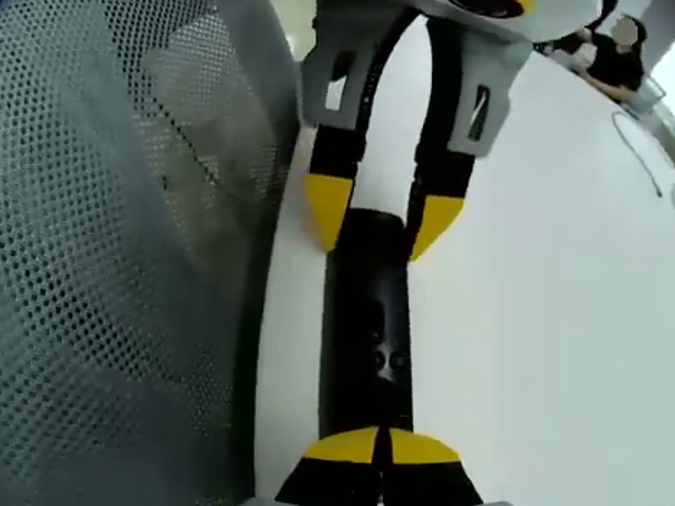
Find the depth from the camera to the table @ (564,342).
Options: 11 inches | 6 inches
6 inches
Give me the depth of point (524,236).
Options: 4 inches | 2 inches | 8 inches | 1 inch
8 inches
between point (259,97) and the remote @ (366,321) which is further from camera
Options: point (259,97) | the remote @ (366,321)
point (259,97)
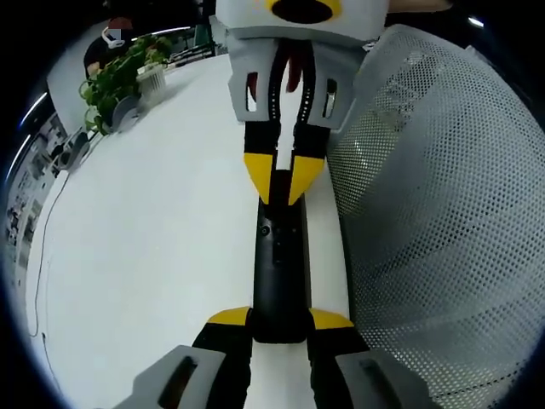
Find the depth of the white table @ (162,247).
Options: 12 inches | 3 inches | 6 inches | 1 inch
6 inches
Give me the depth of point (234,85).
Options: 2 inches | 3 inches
3 inches
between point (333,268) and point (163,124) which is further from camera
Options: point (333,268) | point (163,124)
point (163,124)
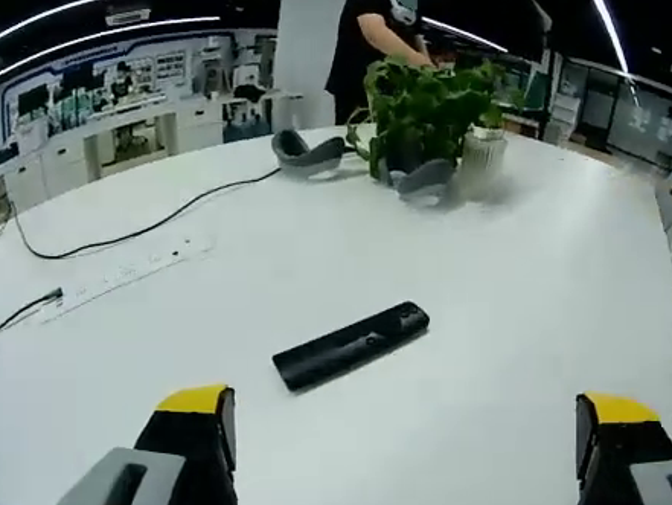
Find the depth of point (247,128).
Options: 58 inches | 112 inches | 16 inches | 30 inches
112 inches
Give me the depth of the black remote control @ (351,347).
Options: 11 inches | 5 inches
11 inches
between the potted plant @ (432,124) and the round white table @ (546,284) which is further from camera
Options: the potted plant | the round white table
the potted plant
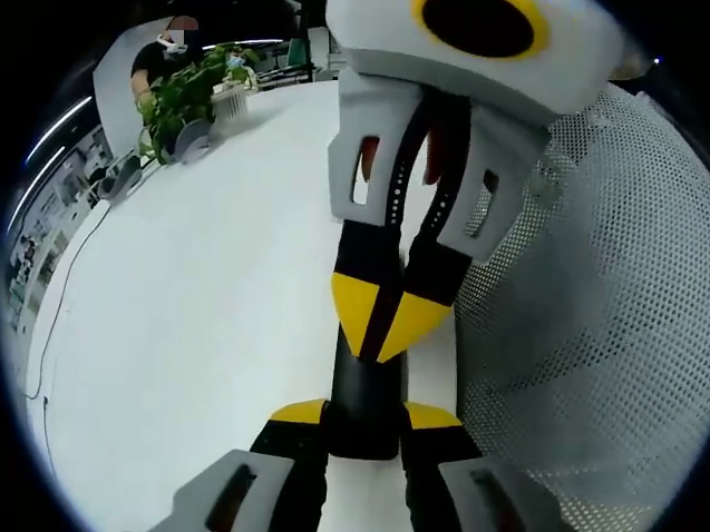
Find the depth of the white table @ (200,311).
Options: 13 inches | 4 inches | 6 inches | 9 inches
6 inches
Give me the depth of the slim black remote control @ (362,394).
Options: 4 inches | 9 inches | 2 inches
4 inches
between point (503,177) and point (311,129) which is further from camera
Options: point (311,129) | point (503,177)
point (311,129)
